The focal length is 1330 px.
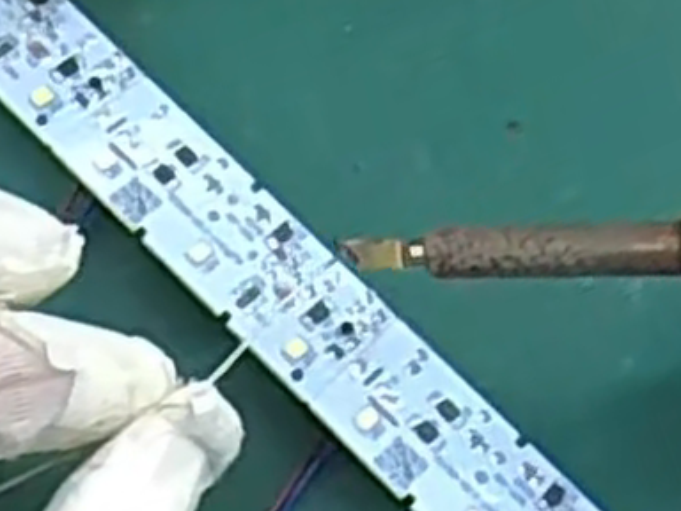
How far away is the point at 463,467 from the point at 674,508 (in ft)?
0.137

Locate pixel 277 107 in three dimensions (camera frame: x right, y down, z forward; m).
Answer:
(-0.012, -0.028, 0.253)

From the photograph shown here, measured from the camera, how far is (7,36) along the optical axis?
24.1cm

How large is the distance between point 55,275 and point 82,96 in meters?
0.066

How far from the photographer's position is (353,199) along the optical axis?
250 millimetres

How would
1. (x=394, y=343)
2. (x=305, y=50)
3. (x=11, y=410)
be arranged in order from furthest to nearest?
(x=305, y=50), (x=394, y=343), (x=11, y=410)

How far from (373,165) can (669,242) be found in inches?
2.92

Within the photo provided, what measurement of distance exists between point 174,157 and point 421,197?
48 millimetres

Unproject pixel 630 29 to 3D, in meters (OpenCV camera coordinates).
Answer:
(0.056, -0.044, 0.261)

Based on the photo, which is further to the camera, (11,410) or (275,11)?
(275,11)

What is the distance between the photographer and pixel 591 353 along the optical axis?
245mm

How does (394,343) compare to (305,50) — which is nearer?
(394,343)

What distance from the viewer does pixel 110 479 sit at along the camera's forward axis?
0.174 metres

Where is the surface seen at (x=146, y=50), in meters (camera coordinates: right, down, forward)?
(-0.038, -0.040, 0.253)

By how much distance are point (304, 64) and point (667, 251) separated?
0.091 meters

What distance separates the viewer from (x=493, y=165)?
254 mm

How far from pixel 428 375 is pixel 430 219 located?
3.4 centimetres

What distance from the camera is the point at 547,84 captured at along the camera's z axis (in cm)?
25.7

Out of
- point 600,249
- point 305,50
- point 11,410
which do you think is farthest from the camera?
point 305,50

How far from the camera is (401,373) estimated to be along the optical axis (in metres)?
0.230

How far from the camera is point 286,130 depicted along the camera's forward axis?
9.91 inches

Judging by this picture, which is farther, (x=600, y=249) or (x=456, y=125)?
(x=456, y=125)

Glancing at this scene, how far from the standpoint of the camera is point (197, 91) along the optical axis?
0.252 meters
